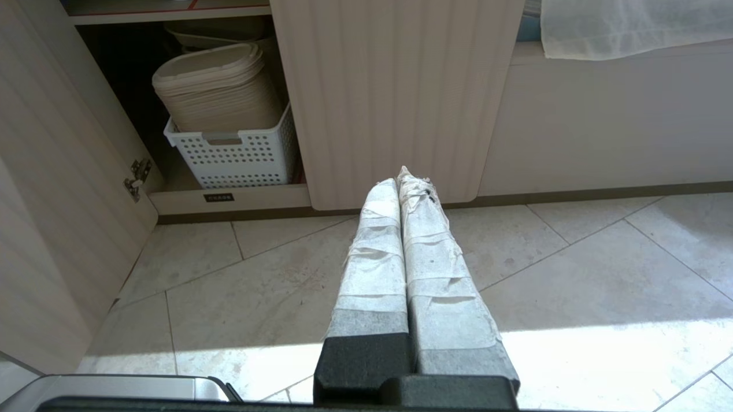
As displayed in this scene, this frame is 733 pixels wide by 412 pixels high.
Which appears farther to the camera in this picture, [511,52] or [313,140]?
[313,140]

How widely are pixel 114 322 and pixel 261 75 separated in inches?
24.36

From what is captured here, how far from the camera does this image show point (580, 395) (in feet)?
2.15

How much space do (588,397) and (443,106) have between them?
59.8cm

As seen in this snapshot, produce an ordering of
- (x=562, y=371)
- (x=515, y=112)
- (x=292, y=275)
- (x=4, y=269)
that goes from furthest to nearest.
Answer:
(x=292, y=275) → (x=515, y=112) → (x=562, y=371) → (x=4, y=269)

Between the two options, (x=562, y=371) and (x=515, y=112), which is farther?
(x=515, y=112)

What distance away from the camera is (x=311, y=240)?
0.93 meters

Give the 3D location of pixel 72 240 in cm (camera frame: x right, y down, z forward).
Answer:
(-54.5, 6.3, 68.4)

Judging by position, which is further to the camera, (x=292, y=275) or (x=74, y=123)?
(x=292, y=275)

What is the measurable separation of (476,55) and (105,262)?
0.83 metres

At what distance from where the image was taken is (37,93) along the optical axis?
61.6cm

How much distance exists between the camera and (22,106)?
0.59 metres

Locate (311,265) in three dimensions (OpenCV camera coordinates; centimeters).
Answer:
(-12.9, 14.2, 88.1)

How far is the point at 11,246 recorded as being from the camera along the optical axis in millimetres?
574

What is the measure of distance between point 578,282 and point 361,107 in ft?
1.98

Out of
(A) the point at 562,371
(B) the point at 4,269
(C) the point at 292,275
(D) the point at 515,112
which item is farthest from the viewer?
(C) the point at 292,275

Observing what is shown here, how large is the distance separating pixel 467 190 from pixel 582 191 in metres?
0.32

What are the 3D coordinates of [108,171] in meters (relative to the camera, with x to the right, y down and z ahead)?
(-0.537, -0.072, 0.771)

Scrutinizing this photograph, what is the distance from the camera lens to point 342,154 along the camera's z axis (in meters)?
0.81

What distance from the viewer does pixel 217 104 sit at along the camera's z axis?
0.77m

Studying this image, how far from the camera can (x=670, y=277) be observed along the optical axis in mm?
810

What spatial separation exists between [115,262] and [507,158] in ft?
2.94

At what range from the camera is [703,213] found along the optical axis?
36.53 inches
